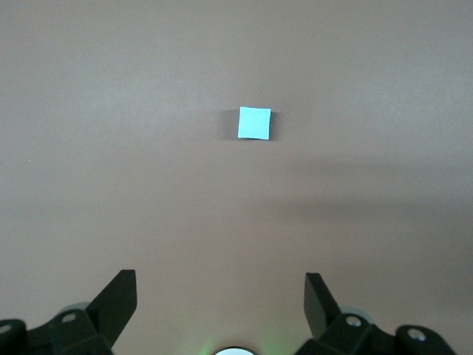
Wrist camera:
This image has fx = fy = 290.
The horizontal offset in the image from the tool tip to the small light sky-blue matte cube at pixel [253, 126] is 4 cm to the right.
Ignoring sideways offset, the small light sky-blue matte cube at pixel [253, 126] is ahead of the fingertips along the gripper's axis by 40 cm.
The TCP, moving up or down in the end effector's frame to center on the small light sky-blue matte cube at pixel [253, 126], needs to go 13 cm up.
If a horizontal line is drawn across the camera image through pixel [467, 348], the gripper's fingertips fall above it.
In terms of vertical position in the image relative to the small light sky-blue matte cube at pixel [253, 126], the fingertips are further down.
